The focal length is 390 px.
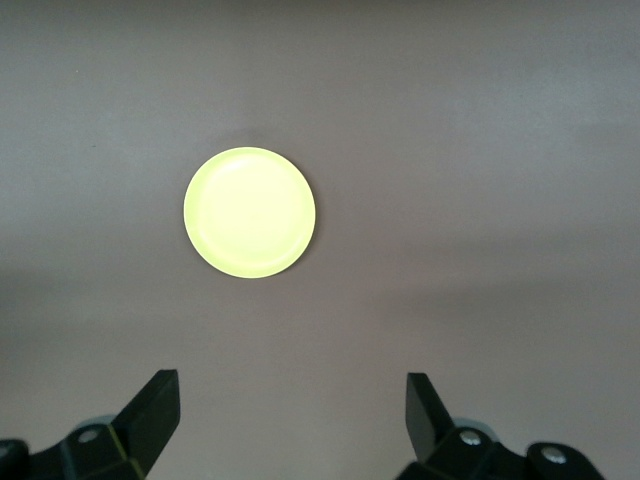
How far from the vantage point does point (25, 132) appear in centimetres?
54.3

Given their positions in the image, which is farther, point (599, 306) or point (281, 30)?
point (599, 306)

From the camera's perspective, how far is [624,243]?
1.857 ft

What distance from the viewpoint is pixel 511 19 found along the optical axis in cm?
51.9

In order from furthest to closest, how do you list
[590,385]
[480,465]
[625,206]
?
[590,385], [625,206], [480,465]

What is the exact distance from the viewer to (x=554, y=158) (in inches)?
21.57

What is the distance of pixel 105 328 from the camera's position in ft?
1.926

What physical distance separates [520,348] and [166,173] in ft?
1.934

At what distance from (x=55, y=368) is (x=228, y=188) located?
0.396m

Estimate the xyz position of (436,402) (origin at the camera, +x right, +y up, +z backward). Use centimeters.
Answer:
(3.7, -5.2, -12.4)

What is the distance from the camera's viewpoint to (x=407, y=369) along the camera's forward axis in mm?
594

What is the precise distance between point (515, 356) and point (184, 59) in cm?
65.1

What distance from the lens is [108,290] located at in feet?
1.897

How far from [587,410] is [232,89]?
2.378 feet

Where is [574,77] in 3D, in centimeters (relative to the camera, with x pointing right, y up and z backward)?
(34.9, 22.7, -53.1)

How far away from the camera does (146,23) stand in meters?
0.521

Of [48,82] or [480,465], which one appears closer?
[480,465]

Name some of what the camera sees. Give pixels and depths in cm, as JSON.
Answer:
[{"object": "yellow plate", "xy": [249, 212], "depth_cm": 55.7}]
